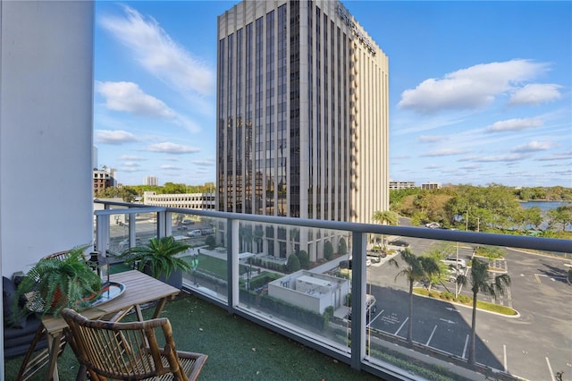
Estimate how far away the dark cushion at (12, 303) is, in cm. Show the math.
Edges: (8, 278), (12, 328)
Actual size ≈ 38.2 cm
Size in pixels = √((12 − 8)² + (328 − 278)²) = 50 px
Focal length ≈ 270 px
Distance = focal length × actual size / size in pixels = 270 × 38.2 / 50 = 206.3 cm
